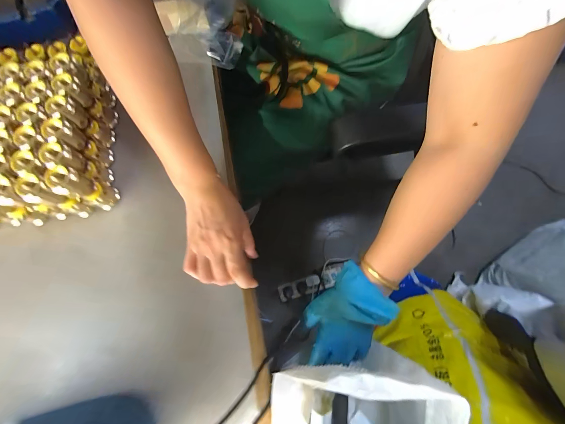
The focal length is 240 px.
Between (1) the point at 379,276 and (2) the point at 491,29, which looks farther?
(1) the point at 379,276

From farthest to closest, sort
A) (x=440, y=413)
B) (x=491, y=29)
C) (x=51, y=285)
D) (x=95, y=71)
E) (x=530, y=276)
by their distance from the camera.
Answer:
(x=530, y=276) > (x=95, y=71) > (x=51, y=285) > (x=440, y=413) > (x=491, y=29)

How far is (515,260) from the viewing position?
72.2 centimetres

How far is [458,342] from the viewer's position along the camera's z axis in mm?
508

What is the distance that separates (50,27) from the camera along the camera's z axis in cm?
37.2

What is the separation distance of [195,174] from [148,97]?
0.088 meters

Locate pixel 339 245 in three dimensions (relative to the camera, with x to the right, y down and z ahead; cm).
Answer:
(20.9, 12.3, 88.3)

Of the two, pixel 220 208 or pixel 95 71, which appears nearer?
pixel 220 208

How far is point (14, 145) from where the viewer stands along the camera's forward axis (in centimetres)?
27.4

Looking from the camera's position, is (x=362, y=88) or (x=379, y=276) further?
(x=362, y=88)

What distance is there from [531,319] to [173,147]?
715 mm

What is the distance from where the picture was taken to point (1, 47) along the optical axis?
335mm

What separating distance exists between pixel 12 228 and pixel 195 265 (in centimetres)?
27.3

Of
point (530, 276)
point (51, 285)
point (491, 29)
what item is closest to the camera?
point (491, 29)

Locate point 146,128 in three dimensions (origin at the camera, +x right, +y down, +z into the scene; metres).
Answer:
(-0.149, -0.092, 0.261)

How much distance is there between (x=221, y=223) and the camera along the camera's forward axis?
27.7 centimetres

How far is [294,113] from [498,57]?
0.899 ft

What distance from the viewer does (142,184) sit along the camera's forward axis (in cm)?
33.9

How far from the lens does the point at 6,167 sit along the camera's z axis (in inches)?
10.61

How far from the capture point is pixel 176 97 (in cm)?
26.1

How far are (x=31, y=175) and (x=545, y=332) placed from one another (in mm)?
825

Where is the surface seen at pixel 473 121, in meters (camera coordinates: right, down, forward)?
(0.165, -0.078, 0.207)

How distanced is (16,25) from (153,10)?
0.302 m
